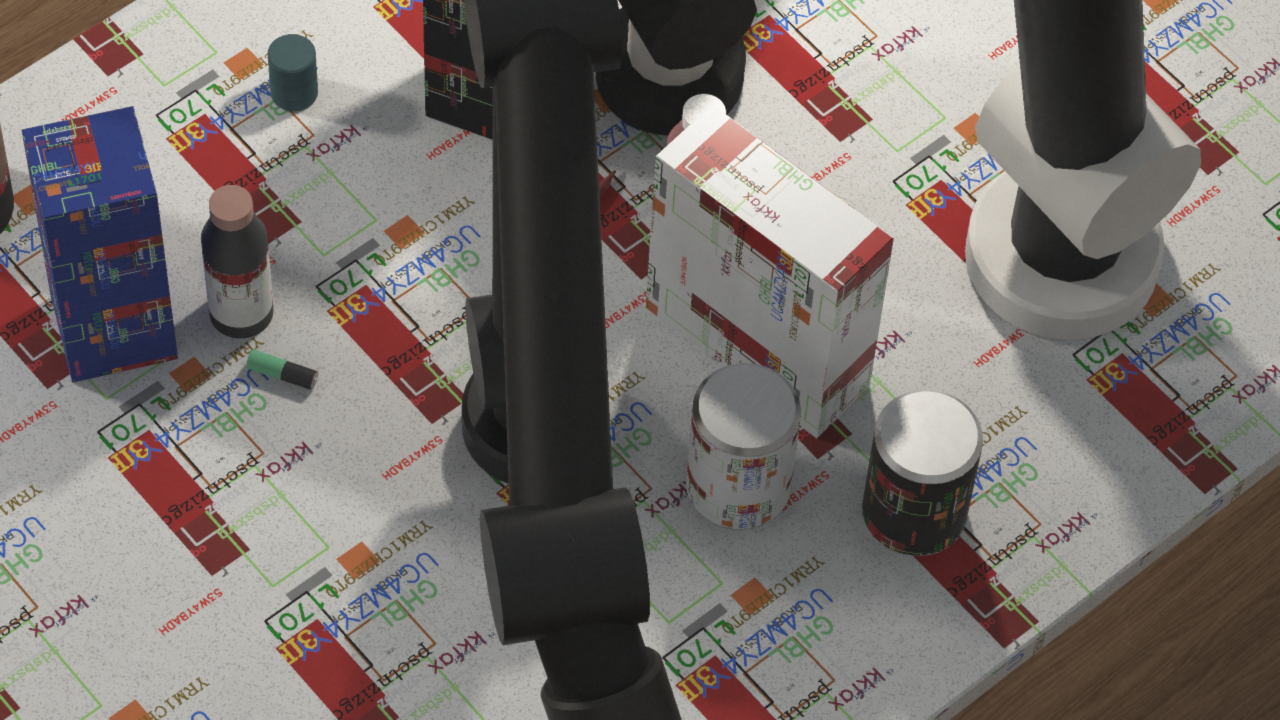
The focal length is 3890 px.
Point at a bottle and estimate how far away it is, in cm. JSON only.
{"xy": [236, 265], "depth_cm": 271.0}
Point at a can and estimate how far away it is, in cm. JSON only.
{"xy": [742, 445], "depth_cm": 263.2}
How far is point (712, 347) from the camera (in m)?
2.783
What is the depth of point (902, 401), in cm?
265.4
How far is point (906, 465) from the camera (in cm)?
262.8
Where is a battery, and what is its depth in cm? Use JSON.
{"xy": [282, 369], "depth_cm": 276.3}
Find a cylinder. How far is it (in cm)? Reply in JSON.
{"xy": [292, 72], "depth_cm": 285.4}
